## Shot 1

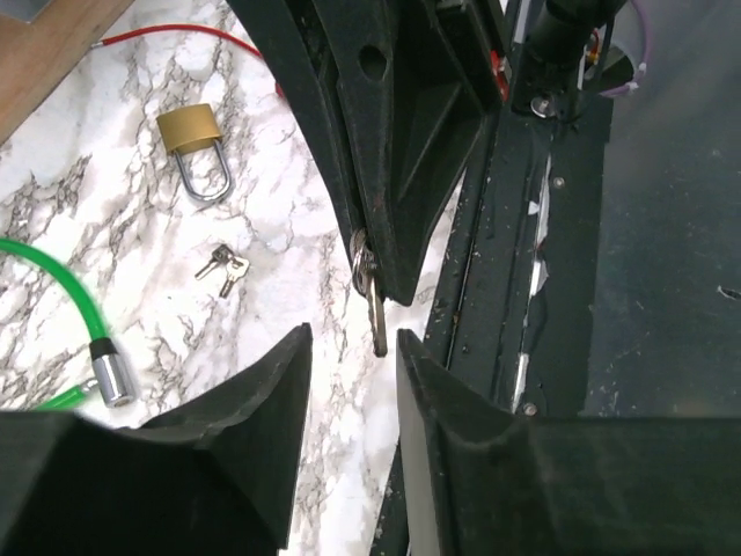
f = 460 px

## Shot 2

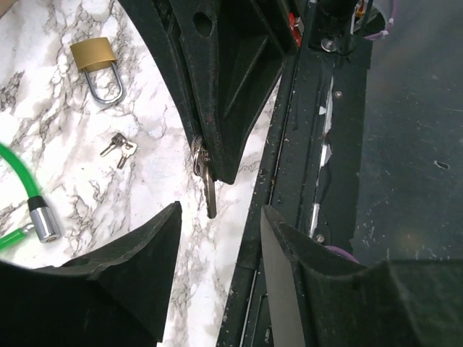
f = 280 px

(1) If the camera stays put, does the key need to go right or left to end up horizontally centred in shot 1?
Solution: Right
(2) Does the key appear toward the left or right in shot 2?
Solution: Left
